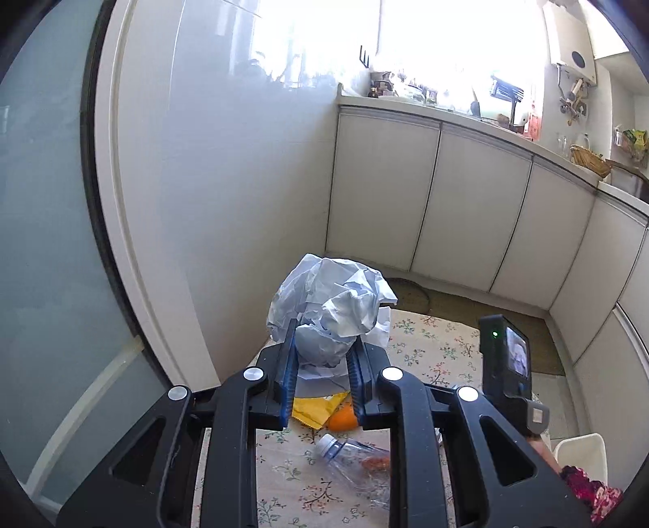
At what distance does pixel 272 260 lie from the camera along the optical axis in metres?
0.697

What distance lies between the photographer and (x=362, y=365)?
86mm

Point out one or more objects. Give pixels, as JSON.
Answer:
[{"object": "crumpled paper ball", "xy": [331, 305]}]

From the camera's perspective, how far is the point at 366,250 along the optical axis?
1.085m

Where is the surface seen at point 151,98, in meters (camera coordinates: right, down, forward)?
(-0.145, -0.140, 0.137)

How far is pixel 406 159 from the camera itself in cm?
84.1

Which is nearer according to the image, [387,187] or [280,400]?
[280,400]

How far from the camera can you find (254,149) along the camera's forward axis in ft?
1.586

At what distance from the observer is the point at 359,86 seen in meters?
1.002

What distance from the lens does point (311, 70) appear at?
1.868 ft

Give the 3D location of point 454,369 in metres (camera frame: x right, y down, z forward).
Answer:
(0.250, 0.200, 0.406)

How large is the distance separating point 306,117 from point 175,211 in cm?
50.0

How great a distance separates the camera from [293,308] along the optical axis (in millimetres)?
127

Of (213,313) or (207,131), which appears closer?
(207,131)

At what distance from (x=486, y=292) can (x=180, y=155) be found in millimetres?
1199

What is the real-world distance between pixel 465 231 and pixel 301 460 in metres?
0.944

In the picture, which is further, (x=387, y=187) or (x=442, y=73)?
(x=442, y=73)

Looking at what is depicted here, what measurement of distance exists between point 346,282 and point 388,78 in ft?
5.006
